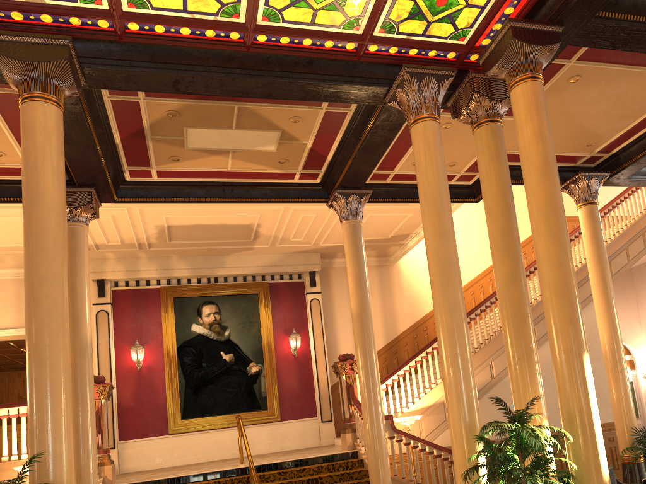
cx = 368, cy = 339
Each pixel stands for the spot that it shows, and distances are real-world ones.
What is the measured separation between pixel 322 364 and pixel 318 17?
29.3 ft

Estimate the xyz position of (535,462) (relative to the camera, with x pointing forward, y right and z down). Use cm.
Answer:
(522, 163, 117)

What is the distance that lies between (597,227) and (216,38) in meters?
7.05

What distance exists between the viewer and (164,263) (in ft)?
41.5

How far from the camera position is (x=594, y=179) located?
9.75 meters

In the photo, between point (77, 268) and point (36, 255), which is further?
point (77, 268)

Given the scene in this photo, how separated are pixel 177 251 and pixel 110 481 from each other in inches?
224

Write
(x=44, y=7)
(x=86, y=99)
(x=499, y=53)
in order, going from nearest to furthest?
1. (x=44, y=7)
2. (x=499, y=53)
3. (x=86, y=99)

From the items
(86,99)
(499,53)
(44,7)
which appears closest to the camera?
(44,7)

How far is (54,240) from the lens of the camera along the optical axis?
4907 mm

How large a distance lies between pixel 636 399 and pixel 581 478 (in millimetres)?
13190

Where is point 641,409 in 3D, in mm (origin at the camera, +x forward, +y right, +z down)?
(16792, 8452, 2155)

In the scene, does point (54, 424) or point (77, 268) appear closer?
point (54, 424)

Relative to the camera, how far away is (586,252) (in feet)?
32.3

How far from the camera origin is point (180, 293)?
12975 millimetres

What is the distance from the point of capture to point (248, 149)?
809cm

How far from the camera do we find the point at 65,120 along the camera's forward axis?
6334mm

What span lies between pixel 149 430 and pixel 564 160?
10205 millimetres

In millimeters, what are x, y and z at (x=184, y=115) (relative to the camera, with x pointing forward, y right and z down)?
(7039, -2372, -2886)

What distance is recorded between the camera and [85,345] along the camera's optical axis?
776cm

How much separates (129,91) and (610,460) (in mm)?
10942

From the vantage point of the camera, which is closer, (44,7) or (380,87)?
(44,7)

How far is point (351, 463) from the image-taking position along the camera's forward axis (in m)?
9.37
